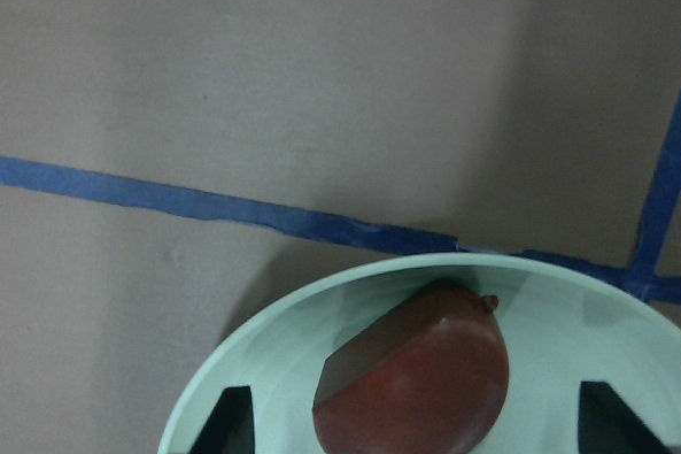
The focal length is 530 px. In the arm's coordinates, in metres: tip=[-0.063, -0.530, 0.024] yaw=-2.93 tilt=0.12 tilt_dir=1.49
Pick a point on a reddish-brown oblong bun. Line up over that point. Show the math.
Reddish-brown oblong bun: pixel (411, 392)
Spot straight below the gripper: (411, 398)
Gap right in the image ≈ 0.000 m
Gap up in the image ≈ 0.007 m
Image right, in the arm's axes = (cos(yaw), sin(yaw)) = (cos(-2.93), sin(-2.93)) = (-0.978, -0.210)
Image up, in the arm's axes = (-sin(yaw), cos(yaw)) = (0.210, -0.978)
Move = gap right · image right + gap up · image up = 0.000 · (-0.978, -0.210) + 0.007 · (0.210, -0.978) = (0.001, -0.007) m
New position = tip + move = (-0.063, -0.530) + (0.001, -0.007) = (-0.062, -0.537) m
Distance to move = √(0.001² + (-0.007)²) = 0.007 m
Lined up already (within 0.02 m)? 0.007 < 0.02, so yes
